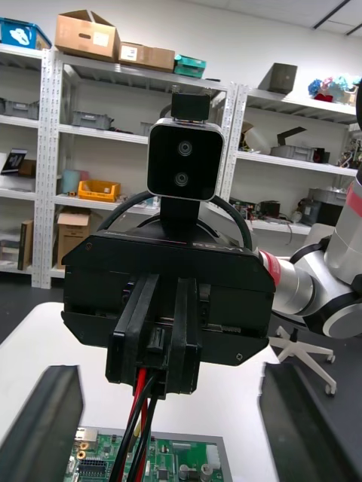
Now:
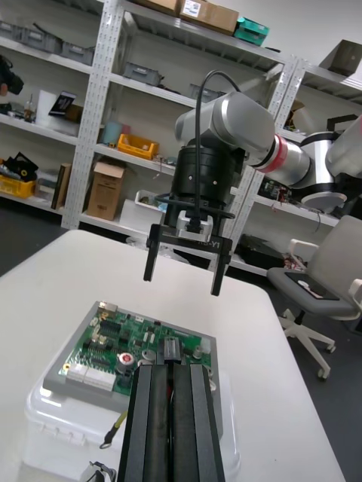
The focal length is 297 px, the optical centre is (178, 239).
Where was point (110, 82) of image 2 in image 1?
[60, 133]
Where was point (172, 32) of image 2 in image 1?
[114, 77]
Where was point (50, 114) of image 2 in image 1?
[2, 173]
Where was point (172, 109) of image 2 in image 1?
[127, 149]
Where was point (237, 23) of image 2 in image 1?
[175, 61]
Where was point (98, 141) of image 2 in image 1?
[57, 193]
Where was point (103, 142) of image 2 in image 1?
[63, 192]
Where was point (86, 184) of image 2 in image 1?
[51, 238]
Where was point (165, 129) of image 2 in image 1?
[124, 168]
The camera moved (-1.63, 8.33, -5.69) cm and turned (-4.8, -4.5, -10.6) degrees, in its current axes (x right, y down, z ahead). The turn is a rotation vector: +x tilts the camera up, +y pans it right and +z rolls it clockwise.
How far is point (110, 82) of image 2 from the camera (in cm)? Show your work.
In image 1: (60, 133)
Lens distortion: small
With the camera's turn undone = (60, 133) rotated by (4.8, 4.5, 10.6) degrees = (106, 89)
Parallax in y = 89 - 82 = 7 px, too small to triangulate
Estimated depth ≈ 229.4 cm
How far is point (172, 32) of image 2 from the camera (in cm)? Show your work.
In image 1: (114, 77)
Lens distortion: too large to triangulate
Estimated depth ≈ 218.9 cm
